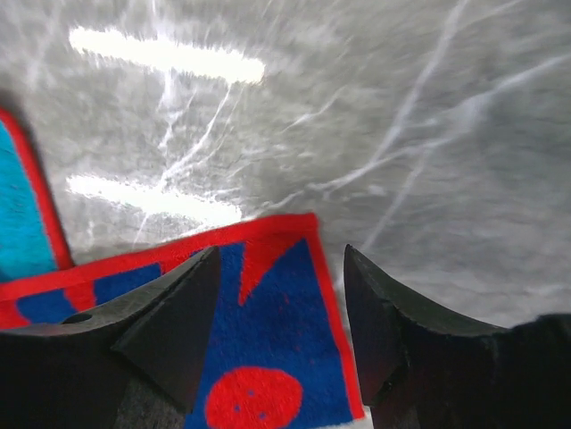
The nearer to the camera, of the spot at pixel column 413, row 29 and the spot at pixel column 491, row 271, is the spot at pixel column 413, row 29.
Straight-line distance, the spot at pixel column 257, row 402 to the spot at pixel column 104, row 251: 12.3 cm.
The direct distance between the spot at pixel column 413, row 29 and the spot at pixel column 70, row 251 works out to 21.0 cm.
